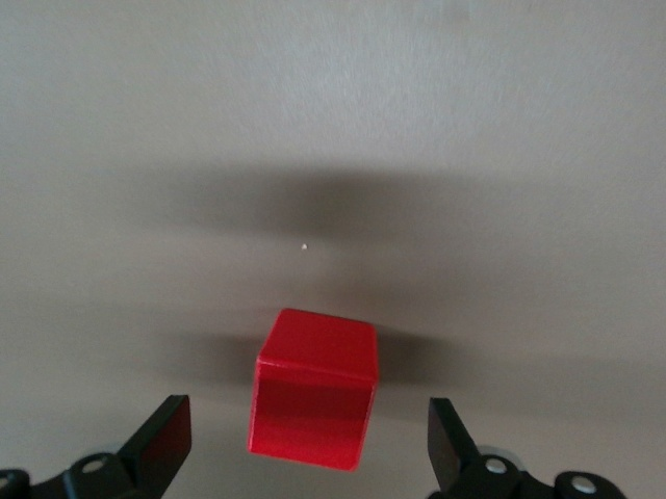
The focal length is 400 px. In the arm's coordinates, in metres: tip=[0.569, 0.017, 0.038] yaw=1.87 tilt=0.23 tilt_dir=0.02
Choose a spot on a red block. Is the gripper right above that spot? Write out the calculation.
Red block: at (315, 371)
Where the gripper would land: (310, 405)
Offset right in the picture ~ 0.003 m
Offset up in the picture ~ 0.016 m
Picture right, in the arm's axes = (cos(yaw), sin(yaw)) = (cos(1.87), sin(1.87)) = (-0.295, 0.956)
Picture up, in the arm's axes = (-sin(yaw), cos(yaw)) = (-0.956, -0.295)
Move = offset right * picture right + offset up * picture up = 0.003 * (-0.295, 0.956) + 0.016 * (-0.956, -0.295) = (-0.016, -0.002) m
Goal = tip + move = (0.569, 0.017) + (-0.016, -0.002) = (0.553, 0.015) m
Length of the move = sqrt((-0.016)**2 + (-0.002)**2) = 0.016 m
Lined up (within 0.02 m)? 0.016 < 0.02, so yes
